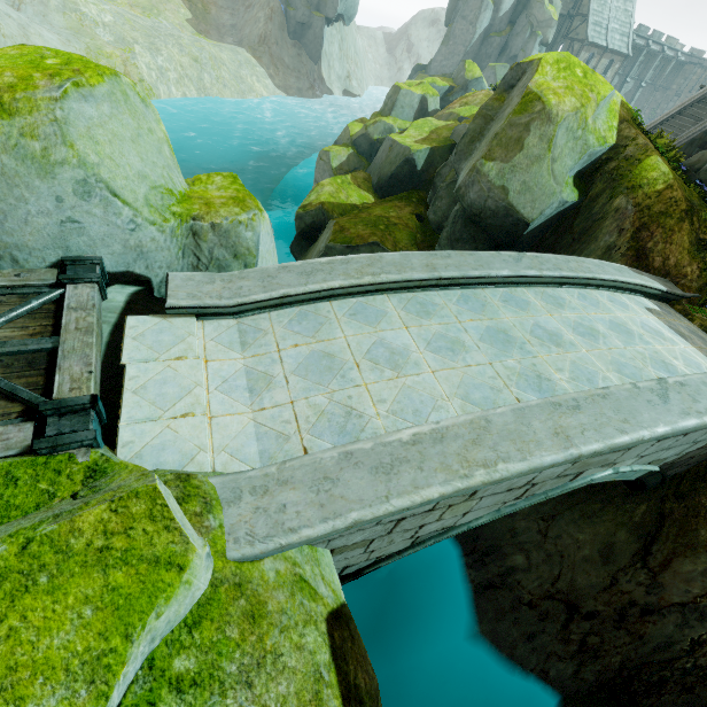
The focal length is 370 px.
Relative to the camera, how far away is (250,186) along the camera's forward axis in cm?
4034

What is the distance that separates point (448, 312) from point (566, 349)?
1.85m

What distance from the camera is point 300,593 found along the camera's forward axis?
3.20 meters

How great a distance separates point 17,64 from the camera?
15.0 ft

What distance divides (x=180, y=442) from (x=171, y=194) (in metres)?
4.11

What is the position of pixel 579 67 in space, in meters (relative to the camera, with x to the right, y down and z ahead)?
(6.03, -7.66, 10.02)

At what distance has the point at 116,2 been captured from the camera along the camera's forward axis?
40.6m

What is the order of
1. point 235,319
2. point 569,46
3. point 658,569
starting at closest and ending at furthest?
point 235,319, point 658,569, point 569,46

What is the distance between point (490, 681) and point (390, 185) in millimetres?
20399

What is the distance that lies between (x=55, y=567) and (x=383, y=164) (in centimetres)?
2144

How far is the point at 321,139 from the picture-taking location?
52306mm

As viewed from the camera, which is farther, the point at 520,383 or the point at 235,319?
the point at 235,319

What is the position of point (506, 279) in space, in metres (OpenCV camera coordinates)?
(2.60, -1.26, 6.31)

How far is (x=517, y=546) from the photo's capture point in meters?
10.2

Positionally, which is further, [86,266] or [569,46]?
[569,46]

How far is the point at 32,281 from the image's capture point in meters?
4.55

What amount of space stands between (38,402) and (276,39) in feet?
200

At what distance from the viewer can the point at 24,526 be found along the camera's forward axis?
221 centimetres

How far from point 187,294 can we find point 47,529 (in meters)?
3.24

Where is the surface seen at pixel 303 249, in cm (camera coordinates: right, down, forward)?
(-267, -551, 1954)

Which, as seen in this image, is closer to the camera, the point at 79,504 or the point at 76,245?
the point at 79,504

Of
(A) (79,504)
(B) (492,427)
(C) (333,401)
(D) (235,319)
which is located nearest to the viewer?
(A) (79,504)

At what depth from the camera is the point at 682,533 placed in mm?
8308
